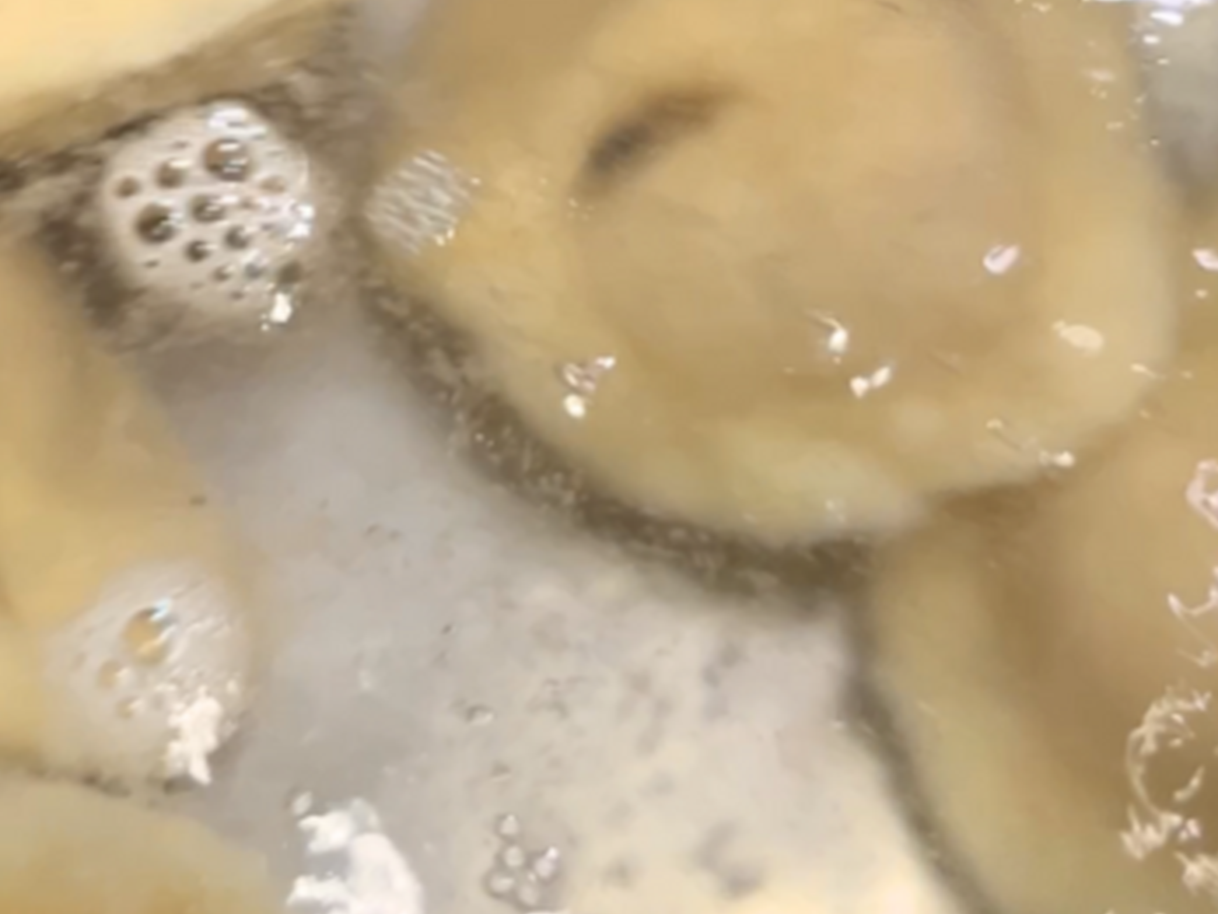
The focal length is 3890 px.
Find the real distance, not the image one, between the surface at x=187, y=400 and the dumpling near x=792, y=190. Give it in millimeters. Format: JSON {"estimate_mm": 33}
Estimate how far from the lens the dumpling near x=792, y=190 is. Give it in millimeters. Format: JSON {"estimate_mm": 195}
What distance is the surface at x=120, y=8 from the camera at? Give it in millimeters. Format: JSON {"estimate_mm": 190}
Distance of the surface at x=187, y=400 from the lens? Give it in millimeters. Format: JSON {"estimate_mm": 201}
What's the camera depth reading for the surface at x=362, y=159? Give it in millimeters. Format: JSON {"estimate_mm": 204}
